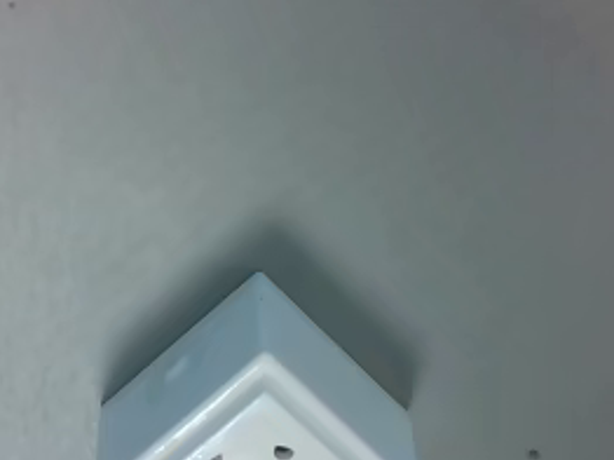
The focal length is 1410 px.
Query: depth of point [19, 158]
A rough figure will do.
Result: 37 cm
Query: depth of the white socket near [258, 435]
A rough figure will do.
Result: 35 cm
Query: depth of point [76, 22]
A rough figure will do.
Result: 35 cm
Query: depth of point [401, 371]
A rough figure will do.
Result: 40 cm
